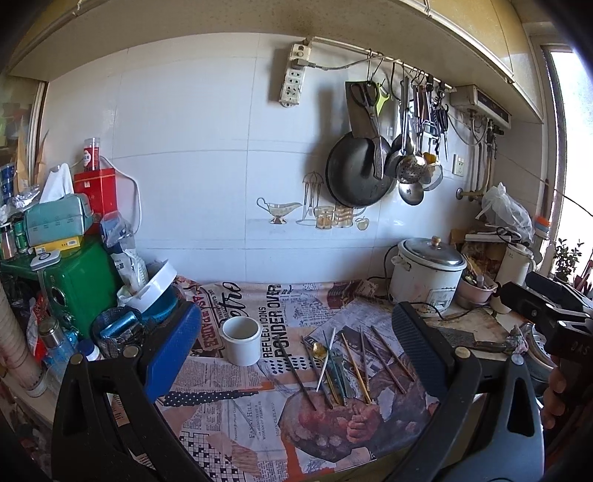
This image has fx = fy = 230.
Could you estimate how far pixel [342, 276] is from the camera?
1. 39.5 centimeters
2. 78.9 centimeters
2
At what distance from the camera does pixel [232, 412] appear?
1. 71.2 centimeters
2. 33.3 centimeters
2
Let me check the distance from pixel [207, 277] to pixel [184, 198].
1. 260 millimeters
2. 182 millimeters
1
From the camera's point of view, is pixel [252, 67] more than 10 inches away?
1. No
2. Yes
2
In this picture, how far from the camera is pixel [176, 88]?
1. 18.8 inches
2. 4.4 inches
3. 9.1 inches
1
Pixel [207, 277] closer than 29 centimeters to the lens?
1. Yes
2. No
2
